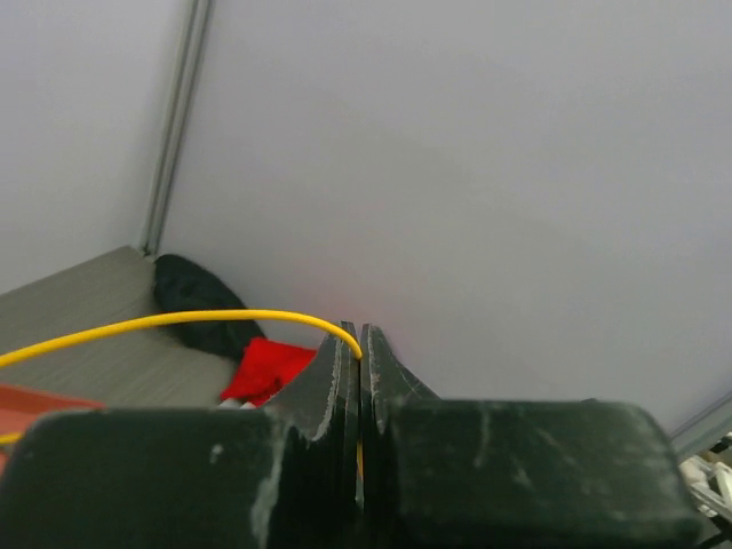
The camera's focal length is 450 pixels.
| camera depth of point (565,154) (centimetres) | 62 |
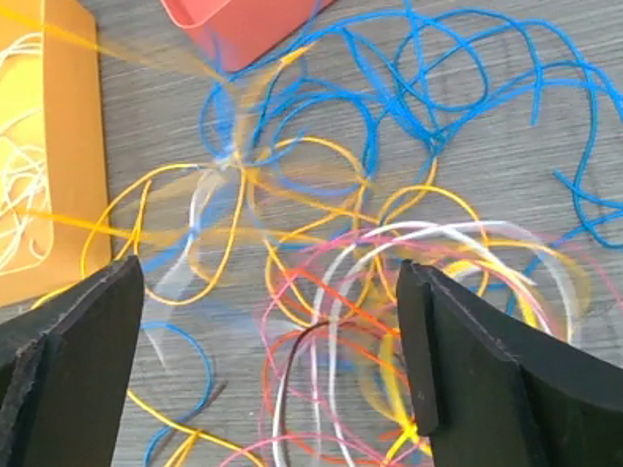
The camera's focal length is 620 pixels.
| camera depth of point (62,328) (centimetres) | 10 |
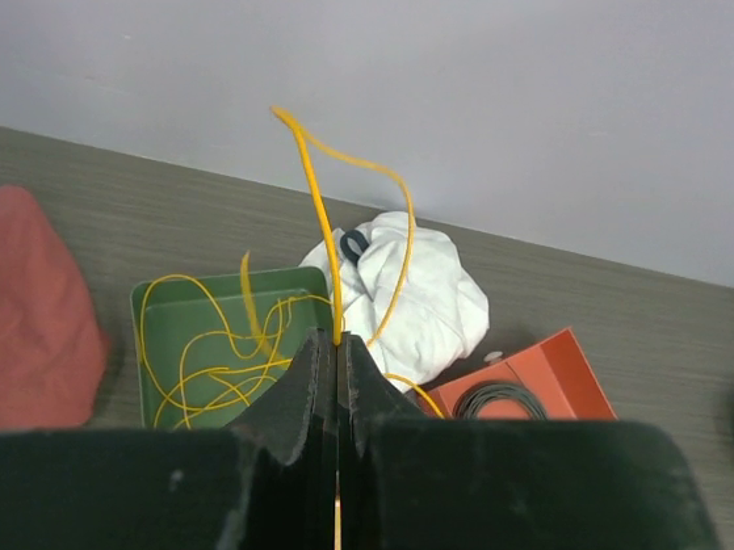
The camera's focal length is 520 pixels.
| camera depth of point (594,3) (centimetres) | 37 |
